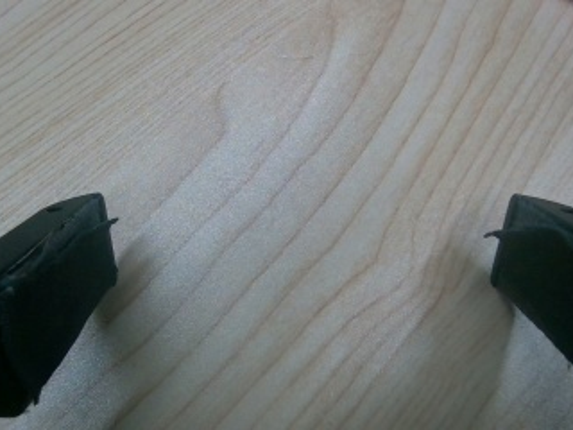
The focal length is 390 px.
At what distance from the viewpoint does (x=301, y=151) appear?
10.9cm

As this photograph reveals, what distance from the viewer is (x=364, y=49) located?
125 mm

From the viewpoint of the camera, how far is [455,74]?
12.2 cm

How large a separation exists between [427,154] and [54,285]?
0.313ft

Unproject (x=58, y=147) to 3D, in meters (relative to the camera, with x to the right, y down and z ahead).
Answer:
(-0.064, -0.019, 0.107)

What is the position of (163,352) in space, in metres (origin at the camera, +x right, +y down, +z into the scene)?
(-0.028, 0.031, 0.088)

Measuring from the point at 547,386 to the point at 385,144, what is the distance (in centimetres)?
7.0

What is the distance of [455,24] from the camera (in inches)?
5.13

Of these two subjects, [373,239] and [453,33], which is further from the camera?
[453,33]

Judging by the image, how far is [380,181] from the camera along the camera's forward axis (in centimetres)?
10.6

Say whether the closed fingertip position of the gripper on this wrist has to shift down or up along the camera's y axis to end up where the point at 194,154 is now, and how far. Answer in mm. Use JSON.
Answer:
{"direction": "up", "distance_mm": 19}

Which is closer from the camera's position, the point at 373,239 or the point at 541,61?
the point at 373,239

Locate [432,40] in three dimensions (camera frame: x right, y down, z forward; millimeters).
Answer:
(47, -57, 127)

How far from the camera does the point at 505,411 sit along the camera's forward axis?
8.6 centimetres

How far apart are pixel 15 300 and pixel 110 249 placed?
2.8 cm

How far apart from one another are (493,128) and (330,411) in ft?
0.295

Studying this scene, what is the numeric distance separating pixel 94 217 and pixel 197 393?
0.044 meters

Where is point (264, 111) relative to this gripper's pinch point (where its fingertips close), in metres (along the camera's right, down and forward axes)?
(-0.013, -0.032, 0.002)

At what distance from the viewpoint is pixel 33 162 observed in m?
0.105

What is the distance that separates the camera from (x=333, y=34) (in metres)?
0.127

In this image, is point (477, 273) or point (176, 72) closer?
point (477, 273)

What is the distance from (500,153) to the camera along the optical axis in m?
0.111

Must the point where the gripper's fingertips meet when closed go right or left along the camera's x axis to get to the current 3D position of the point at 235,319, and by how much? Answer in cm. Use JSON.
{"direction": "left", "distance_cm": 1.8}

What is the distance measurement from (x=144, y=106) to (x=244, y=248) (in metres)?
0.053

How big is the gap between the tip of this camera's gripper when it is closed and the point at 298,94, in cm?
3.9
